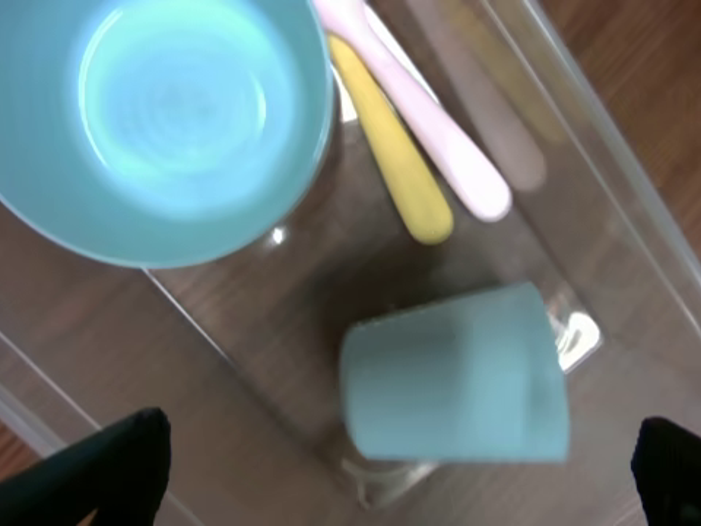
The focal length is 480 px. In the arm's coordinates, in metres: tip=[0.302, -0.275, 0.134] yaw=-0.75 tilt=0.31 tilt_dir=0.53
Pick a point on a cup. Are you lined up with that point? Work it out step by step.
Cup: at (453, 380)
Spot straight below the gripper: (376, 287)
Error right in the picture ≈ 0.023 m
Error up in the picture ≈ -0.016 m
Picture right, in the arm's axes = (cos(yaw), sin(yaw)) = (cos(-0.75), sin(-0.75)) = (0.732, -0.682)
Picture up, in the arm's axes = (-sin(yaw), cos(yaw)) = (0.682, 0.732)
Move = error right × picture right + error up × picture up = 0.023 × (0.732, -0.682) + (-0.016) × (0.682, 0.732) = (0.006, -0.027) m
Goal = tip + move = (0.302, -0.275) + (0.006, -0.027) = (0.308, -0.302) m
Length of the move = √(0.006² + (-0.027)²) = 0.028 m
Lined up (within 0.02 m)? 0.028 ≥ 0.02, so no
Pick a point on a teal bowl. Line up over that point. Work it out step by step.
Teal bowl: at (138, 108)
Spot straight below the gripper: (376, 287)
Error right in the picture ≈ -0.100 m
Error up in the picture ≈ 0.080 m
Picture right, in the arm's axes = (cos(yaw), sin(yaw)) = (cos(-0.75), sin(-0.75)) = (0.732, -0.682)
Picture up, in the arm's axes = (-sin(yaw), cos(yaw)) = (0.682, 0.732)
Move = error right × picture right + error up × picture up = -0.100 × (0.732, -0.682) + 0.080 × (0.682, 0.732) = (-0.019, 0.127) m
Goal = tip + move = (0.302, -0.275) + (-0.019, 0.127) = (0.283, -0.148) m
Length of the move = √((-0.019)² + 0.127²) = 0.128 m
Already lined up (within 0.02 m)? 0.128 ≥ 0.02, so no
